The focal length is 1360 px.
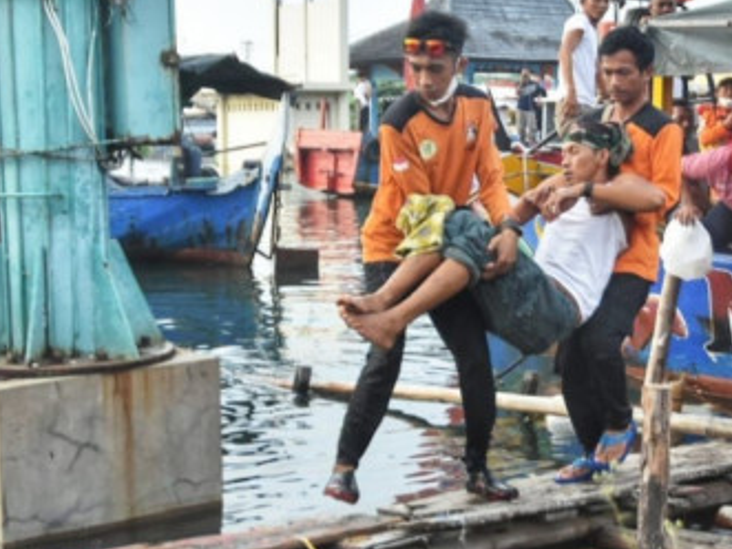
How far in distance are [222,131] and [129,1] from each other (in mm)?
33784

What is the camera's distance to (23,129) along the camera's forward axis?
6.84m

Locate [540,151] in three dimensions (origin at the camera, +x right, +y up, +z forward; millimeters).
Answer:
(1826, 1283, 14107)

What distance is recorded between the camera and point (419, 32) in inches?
209

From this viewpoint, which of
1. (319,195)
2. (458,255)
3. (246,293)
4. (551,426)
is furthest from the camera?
(319,195)

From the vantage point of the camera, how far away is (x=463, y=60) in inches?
220

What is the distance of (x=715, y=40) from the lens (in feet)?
31.6

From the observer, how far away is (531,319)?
5.15m

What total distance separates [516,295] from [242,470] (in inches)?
152

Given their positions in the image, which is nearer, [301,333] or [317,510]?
[317,510]

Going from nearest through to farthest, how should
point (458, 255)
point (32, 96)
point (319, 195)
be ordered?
1. point (458, 255)
2. point (32, 96)
3. point (319, 195)

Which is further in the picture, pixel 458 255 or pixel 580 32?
pixel 580 32

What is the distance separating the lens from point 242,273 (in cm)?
2027

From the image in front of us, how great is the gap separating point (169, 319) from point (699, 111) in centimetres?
664

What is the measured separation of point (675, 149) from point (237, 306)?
37.7 feet

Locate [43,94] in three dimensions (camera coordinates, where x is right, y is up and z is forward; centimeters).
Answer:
(-160, 90, 681)

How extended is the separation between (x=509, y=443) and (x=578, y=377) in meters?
3.78

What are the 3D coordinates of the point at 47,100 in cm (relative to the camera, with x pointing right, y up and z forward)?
(-158, 87, 682)

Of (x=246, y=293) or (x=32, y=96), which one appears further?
(x=246, y=293)

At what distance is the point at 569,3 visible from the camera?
41.5 meters

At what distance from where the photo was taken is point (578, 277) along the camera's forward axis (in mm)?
5489

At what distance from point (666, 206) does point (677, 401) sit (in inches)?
159

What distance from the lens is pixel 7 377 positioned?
677cm
